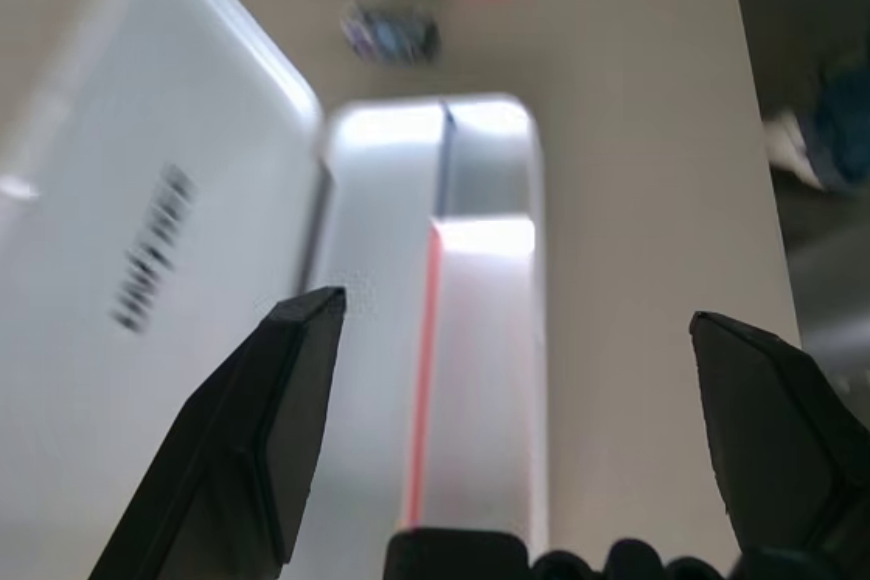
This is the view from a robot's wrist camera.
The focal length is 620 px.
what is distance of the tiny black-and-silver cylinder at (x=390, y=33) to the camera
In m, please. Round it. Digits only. 0.29
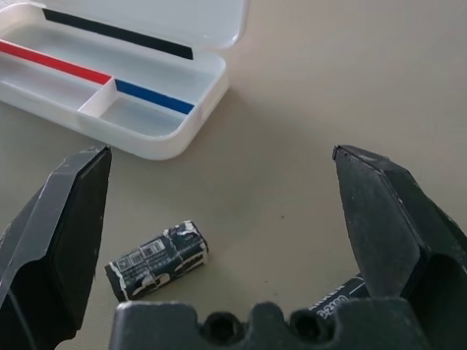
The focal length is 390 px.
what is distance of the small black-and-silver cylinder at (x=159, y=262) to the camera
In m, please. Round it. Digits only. 0.16
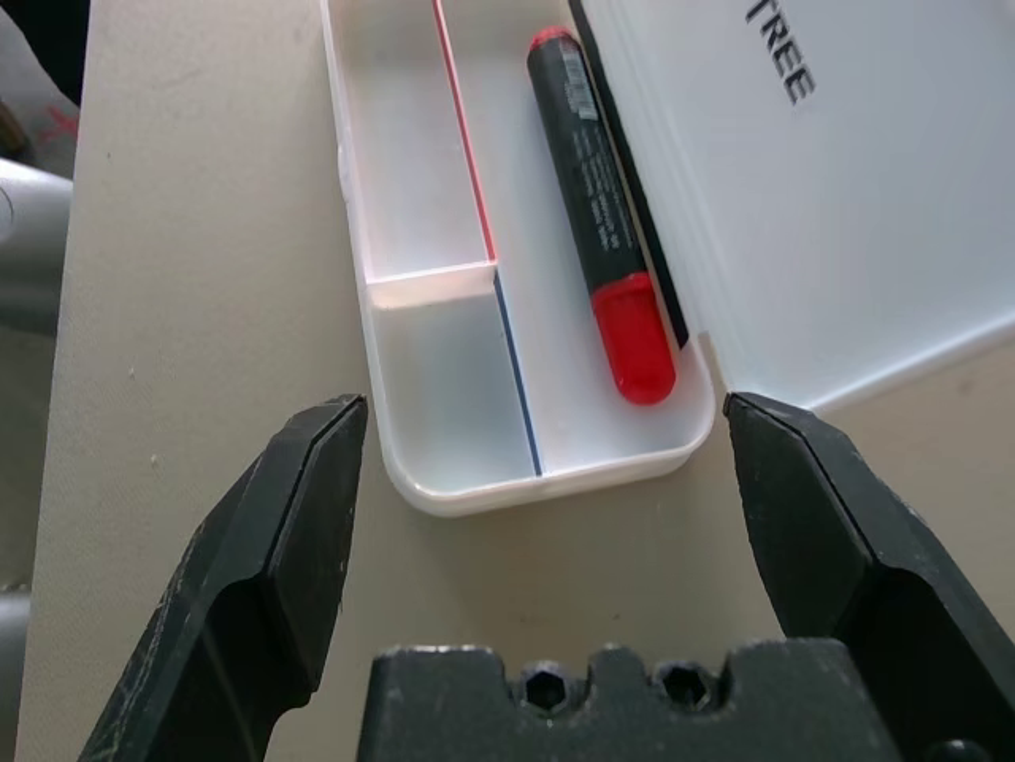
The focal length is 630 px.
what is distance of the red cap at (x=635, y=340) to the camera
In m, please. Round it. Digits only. 0.17
